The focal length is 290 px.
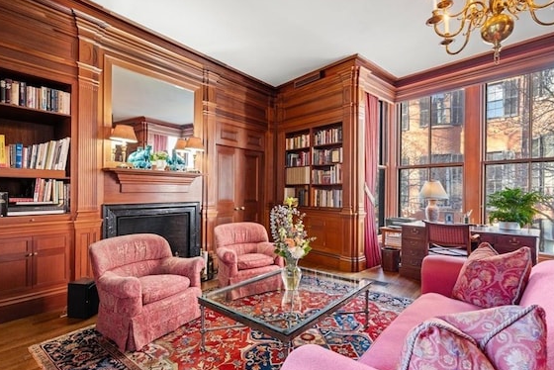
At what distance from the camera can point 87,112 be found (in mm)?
3298

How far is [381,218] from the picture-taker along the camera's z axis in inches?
209

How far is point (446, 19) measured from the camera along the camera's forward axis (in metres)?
2.09

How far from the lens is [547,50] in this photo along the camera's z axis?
3.57 m

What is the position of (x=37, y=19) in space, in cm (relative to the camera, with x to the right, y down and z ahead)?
(-234, -162, 301)

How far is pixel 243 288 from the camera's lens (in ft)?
7.94

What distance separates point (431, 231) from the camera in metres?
3.68

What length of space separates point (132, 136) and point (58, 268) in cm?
159

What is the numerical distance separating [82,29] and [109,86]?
0.59m

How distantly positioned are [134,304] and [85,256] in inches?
56.5

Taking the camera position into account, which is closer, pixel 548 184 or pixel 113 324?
pixel 113 324

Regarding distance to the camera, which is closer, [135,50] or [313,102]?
[135,50]

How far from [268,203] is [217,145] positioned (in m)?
1.45

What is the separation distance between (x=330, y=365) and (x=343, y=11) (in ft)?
11.0

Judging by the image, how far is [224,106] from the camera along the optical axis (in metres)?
4.76

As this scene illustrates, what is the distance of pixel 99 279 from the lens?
2368mm

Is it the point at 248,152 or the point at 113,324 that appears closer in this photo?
the point at 113,324

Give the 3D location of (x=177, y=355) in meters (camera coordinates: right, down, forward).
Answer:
(-0.73, 1.26, 2.16)

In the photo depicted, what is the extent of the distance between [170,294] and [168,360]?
1.74ft

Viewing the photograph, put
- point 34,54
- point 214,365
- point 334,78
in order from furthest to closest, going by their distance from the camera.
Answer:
point 334,78
point 34,54
point 214,365

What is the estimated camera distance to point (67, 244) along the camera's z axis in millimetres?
3155

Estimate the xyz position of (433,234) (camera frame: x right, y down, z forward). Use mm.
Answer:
(2005, 639, 3658)

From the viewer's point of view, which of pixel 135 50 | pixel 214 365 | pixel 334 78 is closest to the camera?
pixel 214 365
